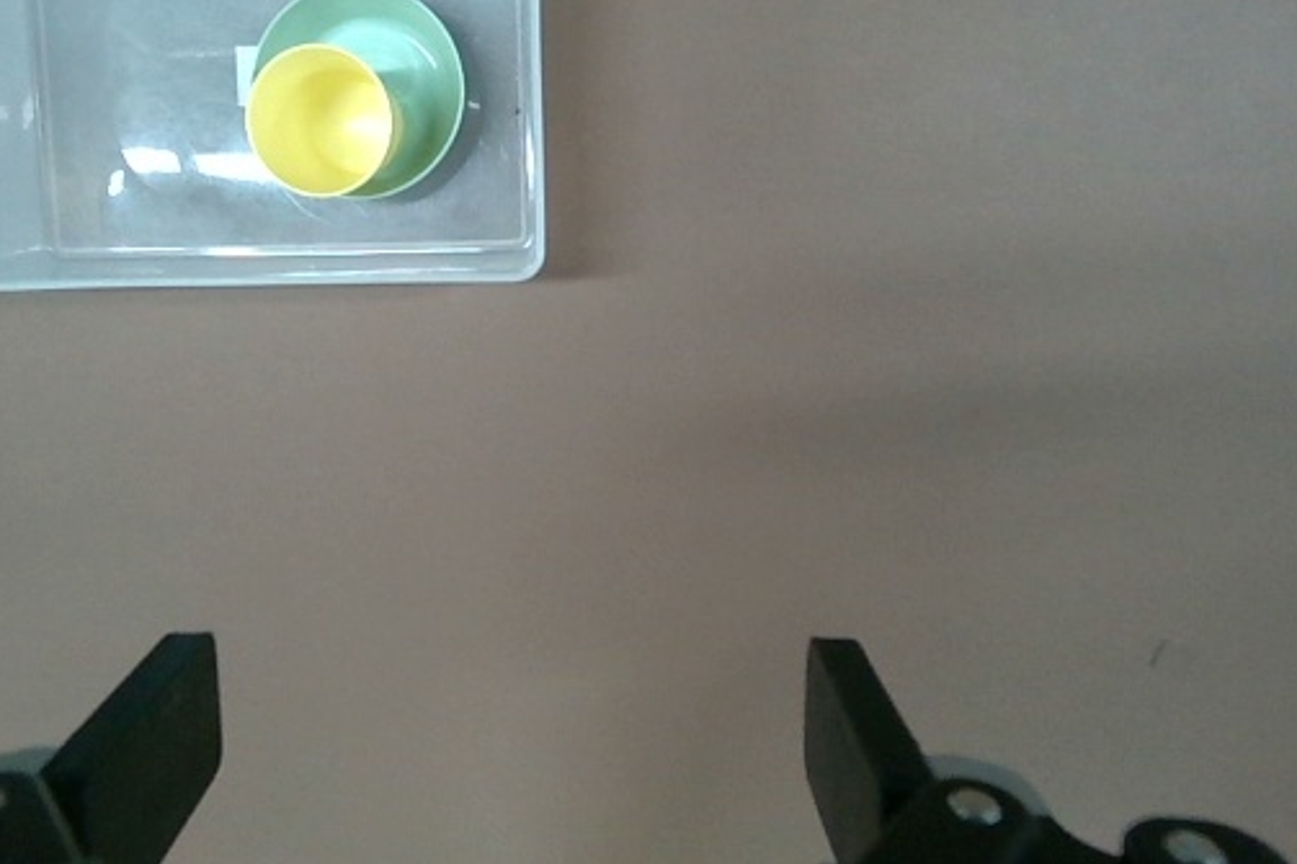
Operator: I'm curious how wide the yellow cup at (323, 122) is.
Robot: Around 7.5 centimeters across.
